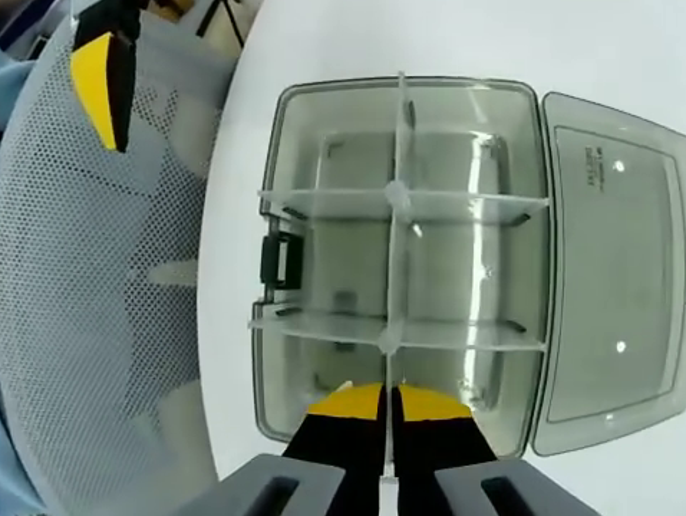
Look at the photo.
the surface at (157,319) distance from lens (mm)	216
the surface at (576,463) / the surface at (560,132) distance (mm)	192
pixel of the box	(270,374)
